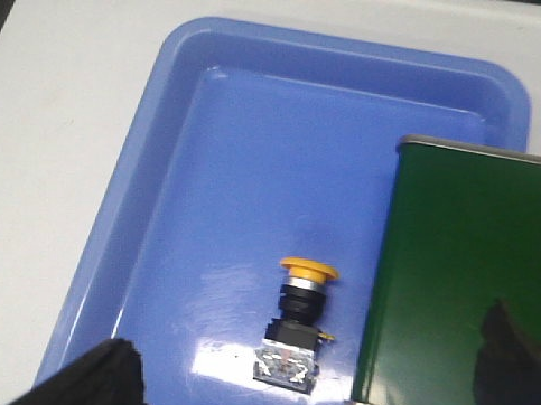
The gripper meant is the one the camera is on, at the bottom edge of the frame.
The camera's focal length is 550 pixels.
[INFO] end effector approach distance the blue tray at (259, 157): 12.1 in.
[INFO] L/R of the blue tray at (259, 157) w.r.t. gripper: Left.
